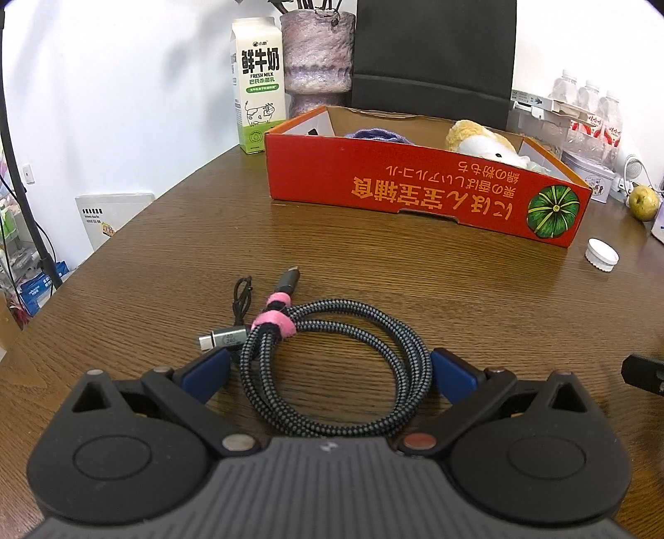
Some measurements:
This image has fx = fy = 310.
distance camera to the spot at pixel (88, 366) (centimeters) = 14.2
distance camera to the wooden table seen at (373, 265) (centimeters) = 22.4
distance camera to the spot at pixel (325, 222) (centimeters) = 27.2
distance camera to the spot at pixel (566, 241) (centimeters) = 24.7
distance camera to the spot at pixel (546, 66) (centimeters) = 38.3
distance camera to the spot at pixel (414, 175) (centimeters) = 25.6
